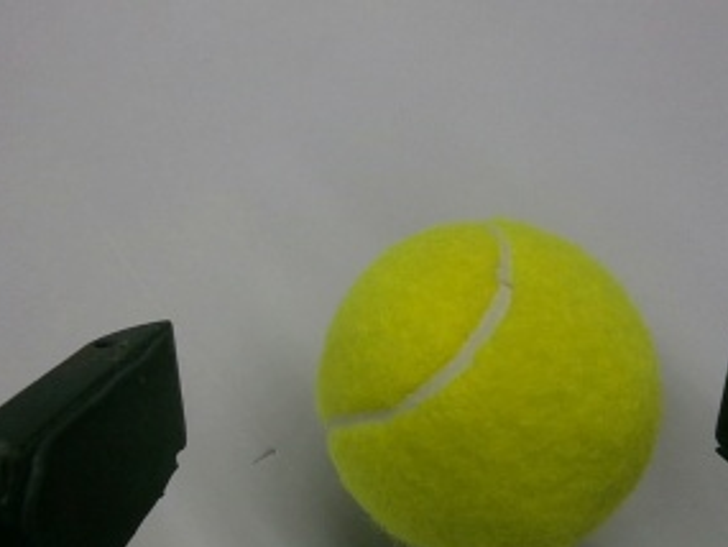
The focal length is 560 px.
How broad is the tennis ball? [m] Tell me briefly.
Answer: About 0.058 m across.
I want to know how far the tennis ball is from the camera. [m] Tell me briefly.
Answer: 0.083 m, roughly.
